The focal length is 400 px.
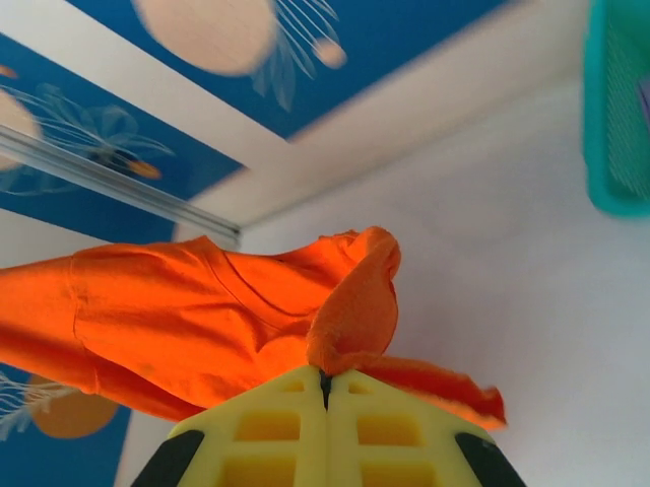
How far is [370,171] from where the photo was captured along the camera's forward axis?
714mm

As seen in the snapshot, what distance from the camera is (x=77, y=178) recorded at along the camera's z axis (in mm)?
824

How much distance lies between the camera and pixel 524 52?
1.595 feet

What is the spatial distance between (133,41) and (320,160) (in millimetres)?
345

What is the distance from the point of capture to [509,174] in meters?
0.514

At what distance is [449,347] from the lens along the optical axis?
49.5 cm

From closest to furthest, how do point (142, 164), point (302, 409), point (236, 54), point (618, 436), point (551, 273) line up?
point (302, 409) < point (618, 436) < point (551, 273) < point (236, 54) < point (142, 164)

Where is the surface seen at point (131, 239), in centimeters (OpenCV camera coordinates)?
(-42.7, -0.8, 88.5)

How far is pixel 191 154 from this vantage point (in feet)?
2.514

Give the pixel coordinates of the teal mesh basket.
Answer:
(614, 112)

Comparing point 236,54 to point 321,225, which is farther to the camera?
point 321,225

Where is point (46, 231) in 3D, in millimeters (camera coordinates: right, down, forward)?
(-542, -23, 773)

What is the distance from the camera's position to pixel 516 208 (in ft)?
1.612

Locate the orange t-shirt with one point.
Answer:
(203, 315)

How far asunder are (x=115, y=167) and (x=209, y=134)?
278 millimetres

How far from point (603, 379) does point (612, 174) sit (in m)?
0.192

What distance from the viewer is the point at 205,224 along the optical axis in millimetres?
1003

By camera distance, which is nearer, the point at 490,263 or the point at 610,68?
the point at 610,68

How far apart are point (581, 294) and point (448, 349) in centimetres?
16.1
